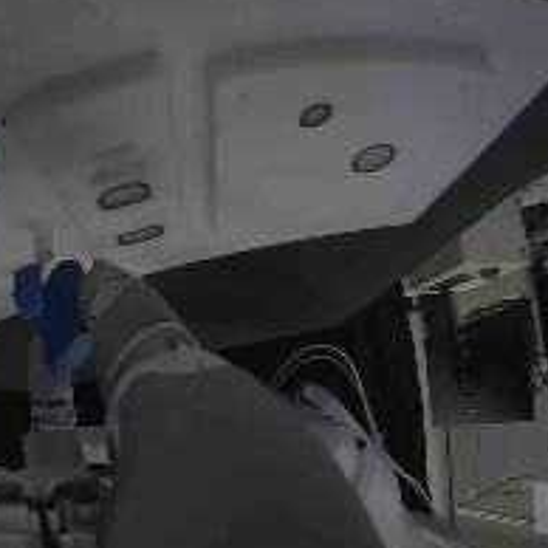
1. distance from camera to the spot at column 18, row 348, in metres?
roughly 0.328 m
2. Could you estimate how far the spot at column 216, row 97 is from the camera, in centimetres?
roughly 13.3 cm
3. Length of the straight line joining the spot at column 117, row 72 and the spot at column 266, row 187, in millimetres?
roughly 98 mm
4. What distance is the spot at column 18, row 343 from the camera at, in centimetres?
roughly 31.3 cm
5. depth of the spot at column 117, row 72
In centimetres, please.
roughly 11.4 cm
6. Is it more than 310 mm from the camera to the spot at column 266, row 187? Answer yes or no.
no
